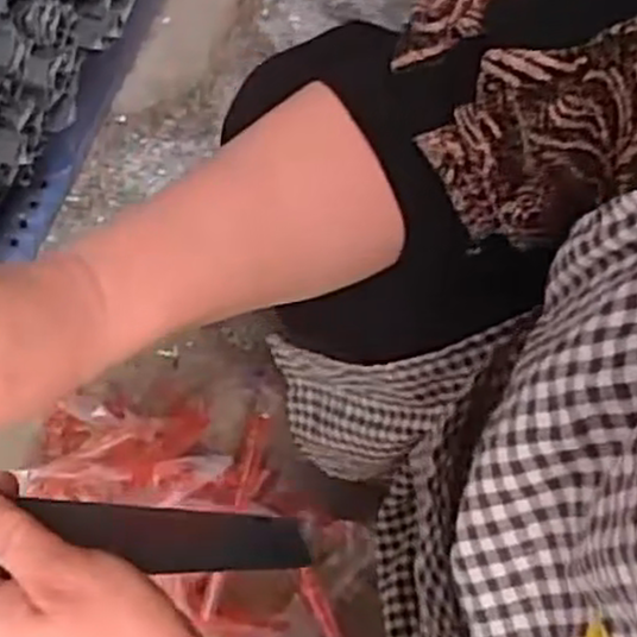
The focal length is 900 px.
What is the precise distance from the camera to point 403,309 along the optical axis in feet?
1.64

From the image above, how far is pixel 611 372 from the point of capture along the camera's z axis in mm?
285

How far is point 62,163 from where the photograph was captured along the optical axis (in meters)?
0.93

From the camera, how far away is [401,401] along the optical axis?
544mm

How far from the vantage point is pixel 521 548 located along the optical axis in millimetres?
326

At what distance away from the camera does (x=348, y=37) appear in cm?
50.1

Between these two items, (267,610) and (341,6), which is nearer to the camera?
(267,610)

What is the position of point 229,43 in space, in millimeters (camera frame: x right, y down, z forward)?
(-101, -314, 1008)

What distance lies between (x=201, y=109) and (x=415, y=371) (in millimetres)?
566

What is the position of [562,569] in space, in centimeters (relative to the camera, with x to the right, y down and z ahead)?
(8.1, 8.4, 32.1)

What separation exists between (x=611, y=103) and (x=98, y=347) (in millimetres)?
197

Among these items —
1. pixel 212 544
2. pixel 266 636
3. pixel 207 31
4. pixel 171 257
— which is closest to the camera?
pixel 171 257

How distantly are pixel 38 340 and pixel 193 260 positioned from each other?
0.07 m

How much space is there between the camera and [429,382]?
1.663 ft

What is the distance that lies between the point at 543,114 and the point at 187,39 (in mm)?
741

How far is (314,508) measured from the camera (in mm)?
821

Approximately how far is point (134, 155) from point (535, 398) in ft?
2.37

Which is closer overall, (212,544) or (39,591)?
(39,591)

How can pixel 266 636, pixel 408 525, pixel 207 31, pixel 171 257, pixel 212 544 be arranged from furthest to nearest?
pixel 207 31
pixel 266 636
pixel 408 525
pixel 212 544
pixel 171 257

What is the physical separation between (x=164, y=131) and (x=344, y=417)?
486 mm

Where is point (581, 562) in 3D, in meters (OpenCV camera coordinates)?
(0.085, 0.079, 0.313)

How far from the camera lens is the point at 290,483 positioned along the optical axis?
0.84 meters

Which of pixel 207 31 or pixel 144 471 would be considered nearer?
pixel 144 471
